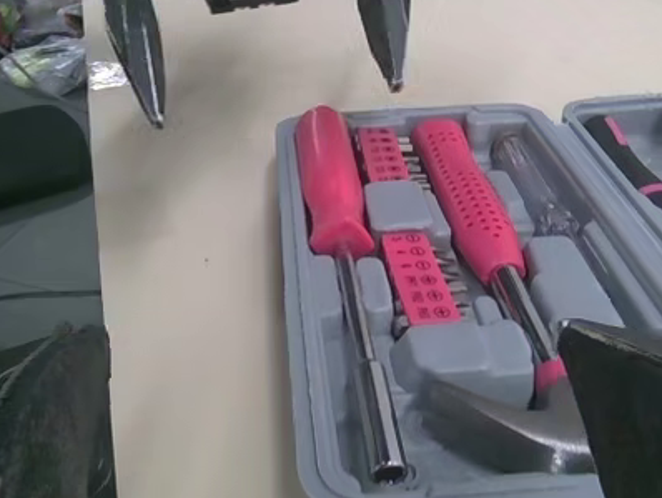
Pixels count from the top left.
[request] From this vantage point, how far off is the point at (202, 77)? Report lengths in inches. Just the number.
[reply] 14.7
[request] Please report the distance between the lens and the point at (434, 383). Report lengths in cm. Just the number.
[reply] 17.6
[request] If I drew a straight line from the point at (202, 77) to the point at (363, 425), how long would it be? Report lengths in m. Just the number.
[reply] 0.262
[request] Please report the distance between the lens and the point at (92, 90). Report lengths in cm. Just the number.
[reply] 36.4
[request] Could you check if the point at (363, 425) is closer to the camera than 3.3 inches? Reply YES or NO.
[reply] NO
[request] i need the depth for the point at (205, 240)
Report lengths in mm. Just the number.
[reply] 248
